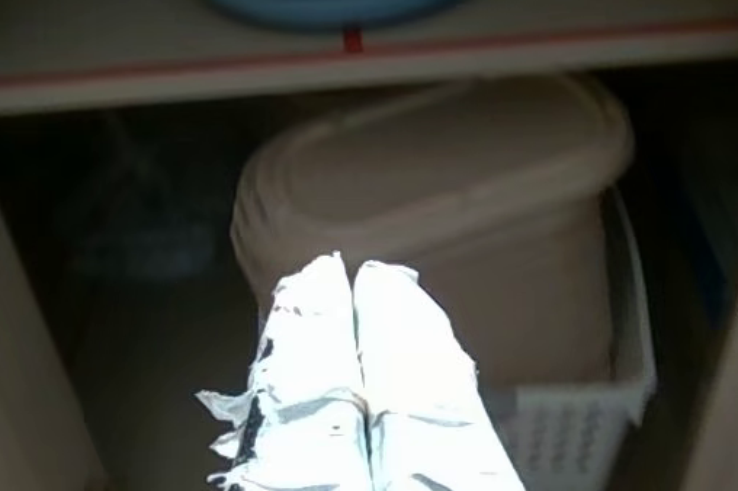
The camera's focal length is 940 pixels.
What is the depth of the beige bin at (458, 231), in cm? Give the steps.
Real span ~ 23.1 cm
Edges: (233, 231), (602, 231)
Span in the image = 602 - 233 = 369 px
Distance = focal length * real span / span in the image = 940 * 23.1 / 369 = 58.8 cm
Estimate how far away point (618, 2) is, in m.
0.494
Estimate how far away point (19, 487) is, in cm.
57.2
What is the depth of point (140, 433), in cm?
88.1
